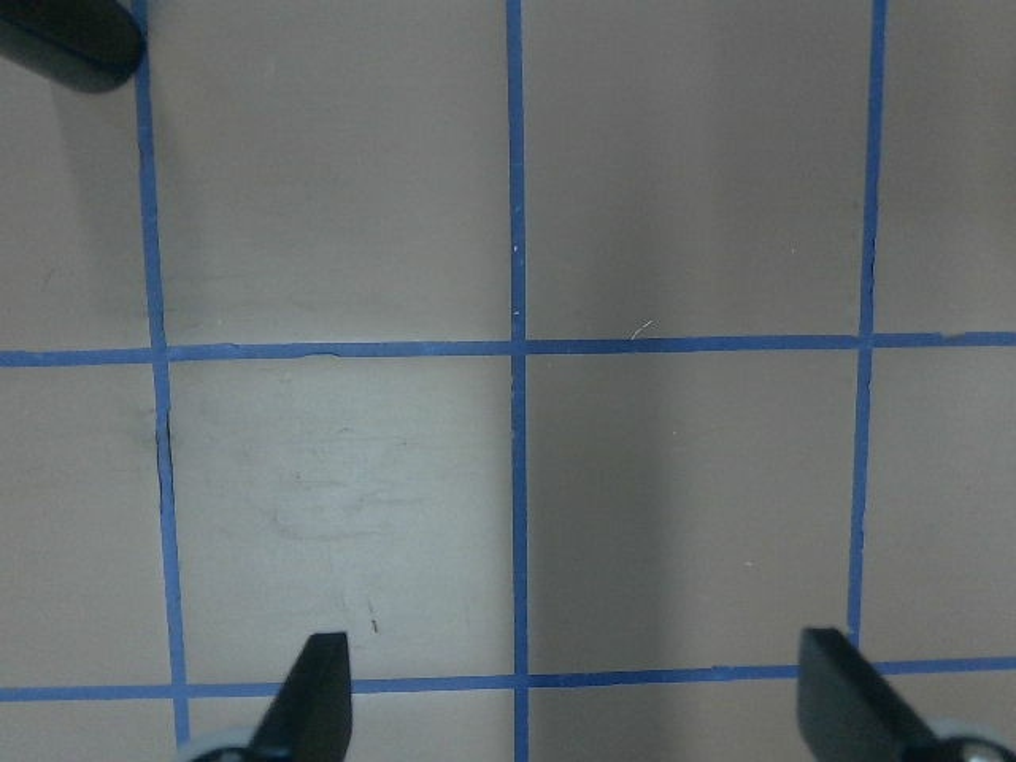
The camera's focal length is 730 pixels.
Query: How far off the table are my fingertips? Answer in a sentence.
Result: The tool tip's height over the table is 34.7 cm.
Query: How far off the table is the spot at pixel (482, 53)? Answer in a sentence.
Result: Relative to the table, the height of the spot at pixel (482, 53) is 0.0 cm.
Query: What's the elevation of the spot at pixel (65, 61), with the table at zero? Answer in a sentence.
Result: Relative to the table, the height of the spot at pixel (65, 61) is 6.0 cm.
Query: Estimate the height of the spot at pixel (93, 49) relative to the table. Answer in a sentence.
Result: The spot at pixel (93, 49) is 4.7 cm above the table.
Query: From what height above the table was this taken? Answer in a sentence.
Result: The camera is 50.0 cm above the table.
